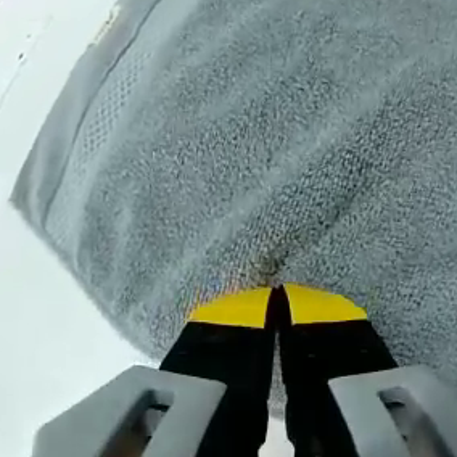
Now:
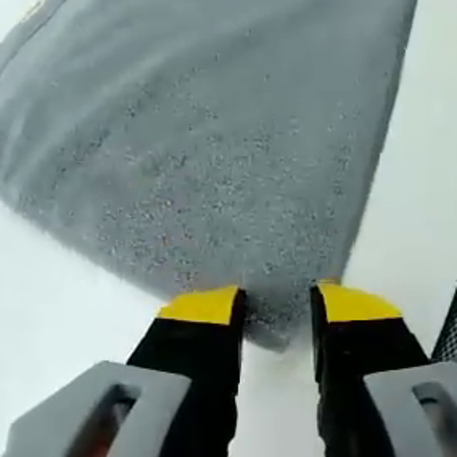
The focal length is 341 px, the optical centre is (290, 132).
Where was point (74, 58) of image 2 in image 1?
[185, 101]
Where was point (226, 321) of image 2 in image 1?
on the gripper
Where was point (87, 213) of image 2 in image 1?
hidden
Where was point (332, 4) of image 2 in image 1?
out of view
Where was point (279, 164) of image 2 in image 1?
out of view
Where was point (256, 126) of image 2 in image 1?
out of view
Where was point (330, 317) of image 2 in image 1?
on the gripper
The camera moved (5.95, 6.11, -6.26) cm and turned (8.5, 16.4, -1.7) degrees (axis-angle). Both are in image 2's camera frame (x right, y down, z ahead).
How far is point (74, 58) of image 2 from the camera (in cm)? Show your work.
In image 1: (185, 101)
Lens distortion: too large to triangulate
Depth by eye ≈ 21.6 cm
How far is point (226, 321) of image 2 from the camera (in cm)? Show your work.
In image 1: it moves with the camera, so can't triangulate
Depth by eye ≈ 8.2 cm
